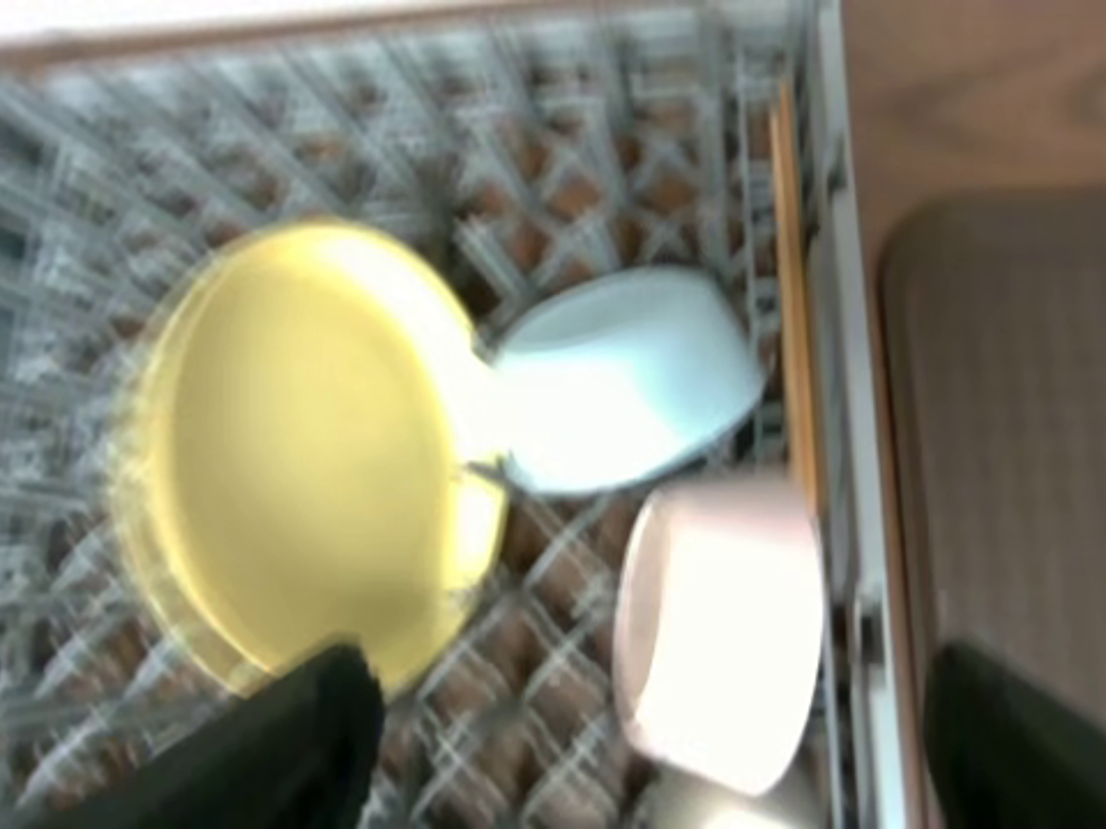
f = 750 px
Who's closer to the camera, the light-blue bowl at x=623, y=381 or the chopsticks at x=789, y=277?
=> The light-blue bowl.
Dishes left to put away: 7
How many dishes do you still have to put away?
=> I still have 7 dishes to put away.
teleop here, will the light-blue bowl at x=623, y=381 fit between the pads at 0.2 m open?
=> Yes.
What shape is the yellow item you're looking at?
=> It is round, like a disc with a raised rim.
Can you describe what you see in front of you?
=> I see a metal wire rack on a wooden surface, holding a yellow dish, a light-blue bowl, a pinkish-white bowl and thin wooden sticks, with a brown tray-like item to the right.
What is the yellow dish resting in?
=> A wire rack
